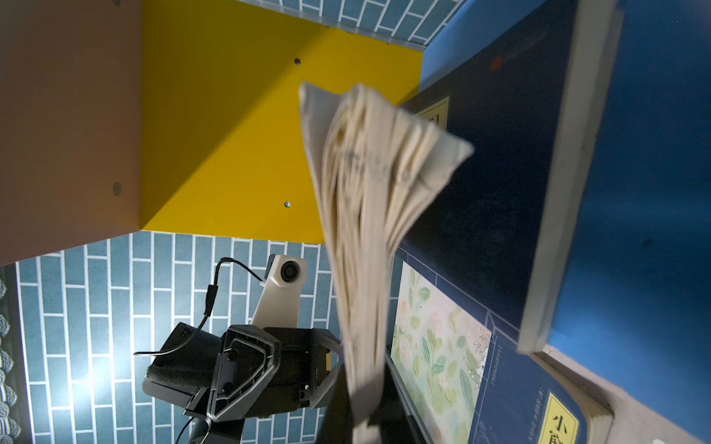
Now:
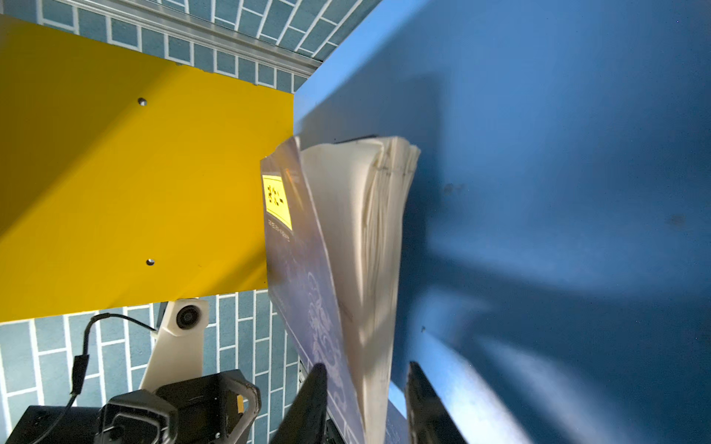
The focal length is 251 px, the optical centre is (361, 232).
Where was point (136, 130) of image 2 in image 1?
[291, 86]
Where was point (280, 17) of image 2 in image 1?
[400, 4]
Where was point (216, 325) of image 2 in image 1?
[313, 297]
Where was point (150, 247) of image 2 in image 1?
[289, 191]
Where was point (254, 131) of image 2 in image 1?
[383, 90]
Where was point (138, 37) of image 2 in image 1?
hidden
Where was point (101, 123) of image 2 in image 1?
[268, 80]
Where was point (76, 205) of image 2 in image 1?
[244, 147]
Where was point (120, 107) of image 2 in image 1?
[282, 67]
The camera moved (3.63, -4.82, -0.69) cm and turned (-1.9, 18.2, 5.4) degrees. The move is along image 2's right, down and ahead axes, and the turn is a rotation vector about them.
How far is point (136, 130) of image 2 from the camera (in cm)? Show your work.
Match in image 1: (291, 86)
Lens distortion: small, but non-square pixels can throw off triangulation
Estimated depth ≈ 20.7 cm
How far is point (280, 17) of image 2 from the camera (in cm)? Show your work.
Match in image 1: (400, 4)
Lens distortion: small, but non-square pixels can throw off triangulation
Estimated depth ≈ 46.3 cm
